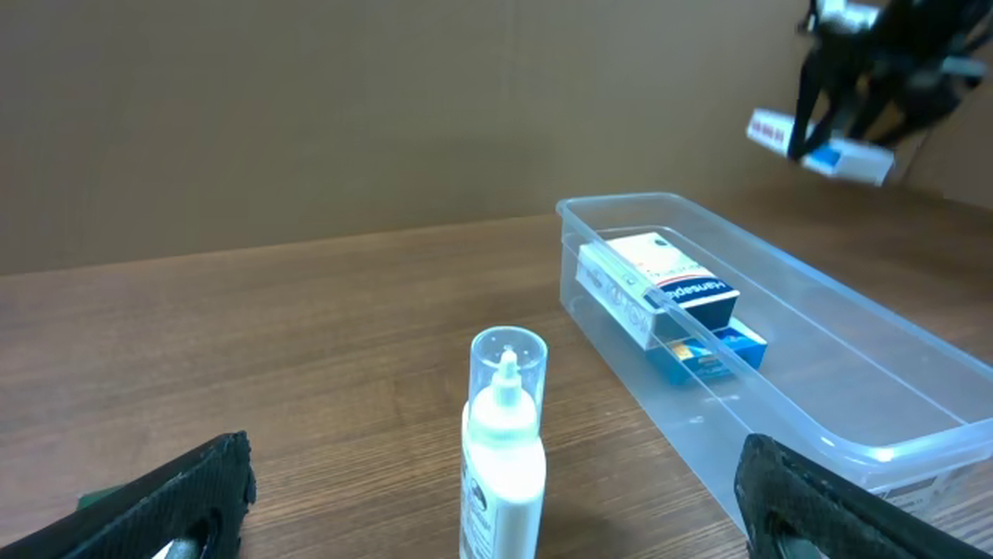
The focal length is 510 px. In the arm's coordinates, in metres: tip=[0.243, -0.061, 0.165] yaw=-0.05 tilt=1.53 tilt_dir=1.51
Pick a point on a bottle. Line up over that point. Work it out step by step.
Bottle: at (508, 354)
Spot straight below the gripper: below the picture
Gap right in the picture ≈ 0.006 m
Gap up in the picture ≈ 0.086 m
Picture right, in the arm's axes = (cos(yaw), sin(yaw)) = (cos(-0.05), sin(-0.05)) = (0.999, -0.050)
Picture up, in the arm's axes = (-sin(yaw), cos(yaw)) = (0.050, 0.999)
Move = gap right × picture right + gap up × picture up = 0.006 × (0.999, -0.050) + 0.086 × (0.050, 0.999) = (0.010, 0.086) m
Target = tip + move = (0.243, -0.061) + (0.010, 0.086) = (0.253, 0.025) m
Length of the move = √(0.010² + 0.086²) = 0.087 m
Lined up before the move (within 0.02 m)? 0.087 ≥ 0.02, so no
